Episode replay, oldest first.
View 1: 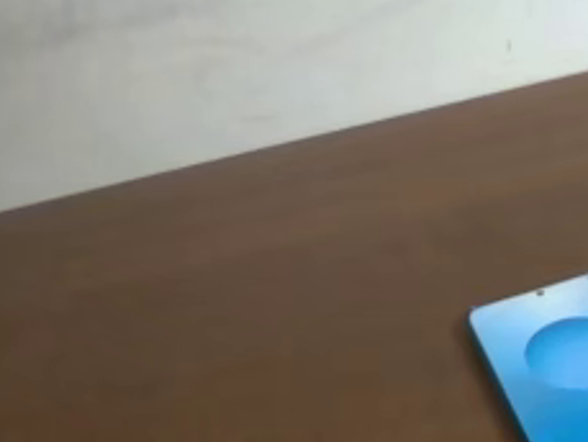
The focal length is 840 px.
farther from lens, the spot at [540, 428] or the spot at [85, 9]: The spot at [85, 9]
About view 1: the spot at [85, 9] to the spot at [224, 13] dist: 96 mm
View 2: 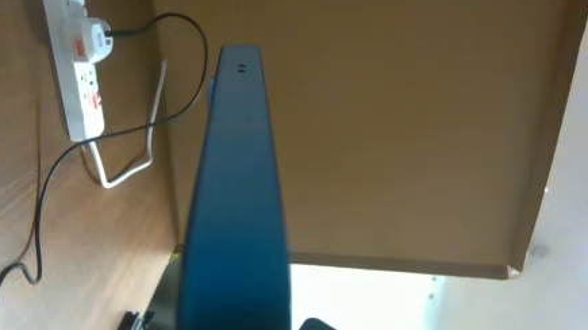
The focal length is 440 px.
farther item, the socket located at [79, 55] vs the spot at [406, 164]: The spot at [406, 164]
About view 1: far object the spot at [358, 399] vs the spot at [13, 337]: The spot at [13, 337]
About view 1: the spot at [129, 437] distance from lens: 387 mm
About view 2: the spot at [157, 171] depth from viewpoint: 886 mm
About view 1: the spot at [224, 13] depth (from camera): 594 mm
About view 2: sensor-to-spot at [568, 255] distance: 2844 mm
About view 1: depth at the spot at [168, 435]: 381 mm
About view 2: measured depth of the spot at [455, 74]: 868 mm
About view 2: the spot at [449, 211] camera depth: 975 mm
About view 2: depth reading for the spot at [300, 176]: 965 mm
